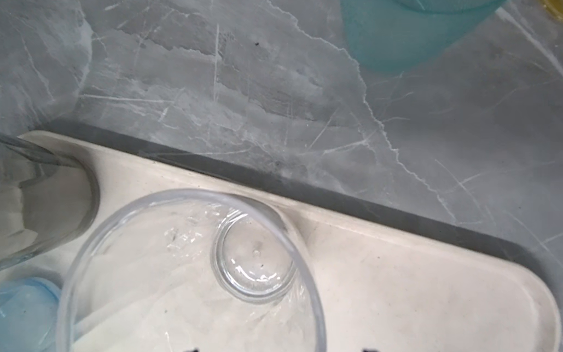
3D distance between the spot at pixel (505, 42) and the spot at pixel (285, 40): 14.4 cm
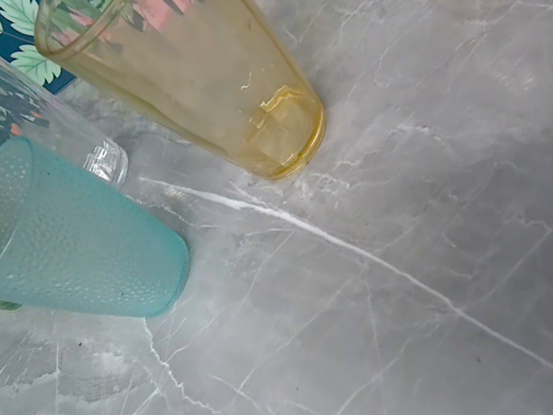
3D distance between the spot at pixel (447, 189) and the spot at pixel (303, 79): 9.9 cm
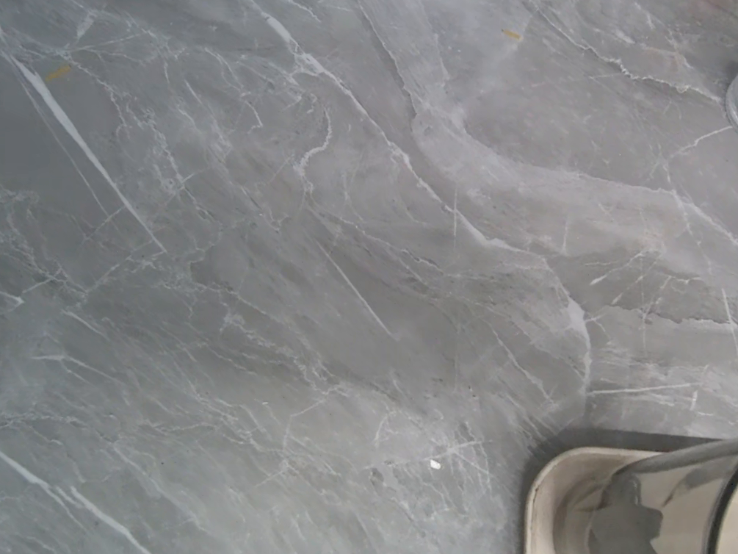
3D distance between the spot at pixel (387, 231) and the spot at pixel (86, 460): 18.3 cm
